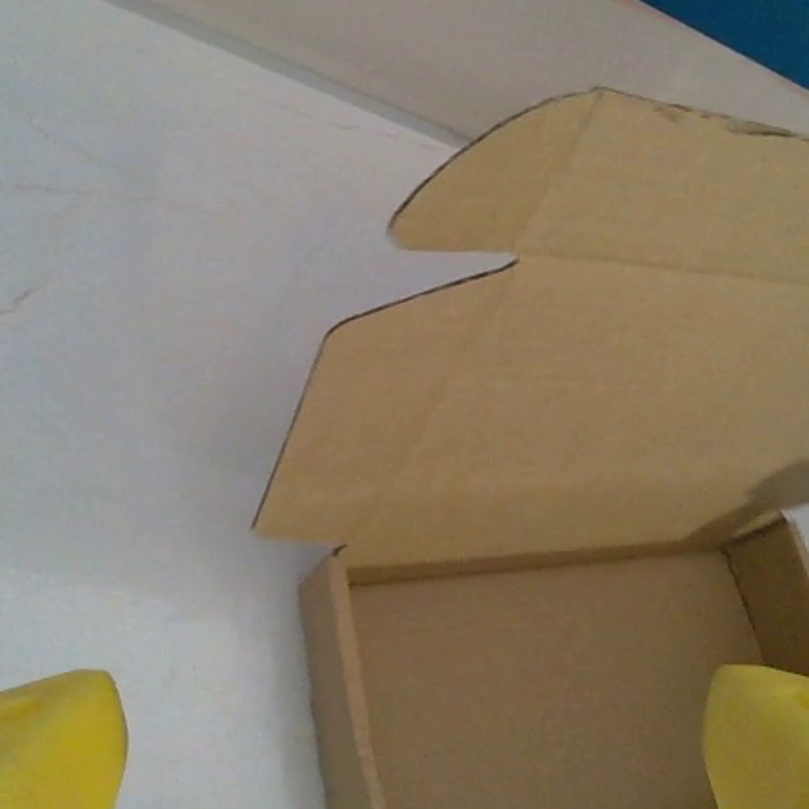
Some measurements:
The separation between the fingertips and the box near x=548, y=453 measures 8.3 inches.
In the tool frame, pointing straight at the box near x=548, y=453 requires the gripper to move down.
